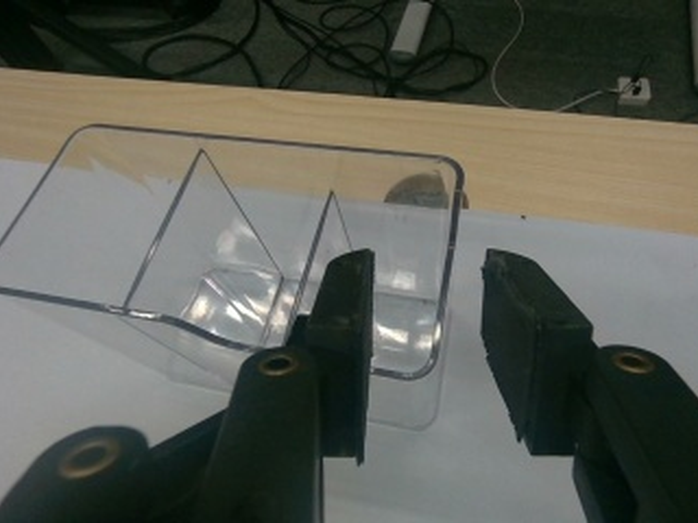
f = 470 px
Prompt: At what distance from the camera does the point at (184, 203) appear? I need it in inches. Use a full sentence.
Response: From the lens, the point at (184, 203) is about 6.1in away.

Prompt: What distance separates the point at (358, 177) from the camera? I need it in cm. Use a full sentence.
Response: The z-distance from the camera to the point at (358, 177) is 15.0cm.

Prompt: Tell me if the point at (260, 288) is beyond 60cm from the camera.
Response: no

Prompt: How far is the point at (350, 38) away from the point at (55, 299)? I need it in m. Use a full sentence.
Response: As the crow flies, the point at (350, 38) to the point at (55, 299) is 1.321m.

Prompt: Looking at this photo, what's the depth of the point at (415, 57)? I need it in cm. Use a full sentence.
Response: The z-distance from the camera to the point at (415, 57) is 121.0cm.

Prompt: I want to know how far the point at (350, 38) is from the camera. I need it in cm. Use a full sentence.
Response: Along the camera's viewing axis, the point at (350, 38) is 129.2cm out.

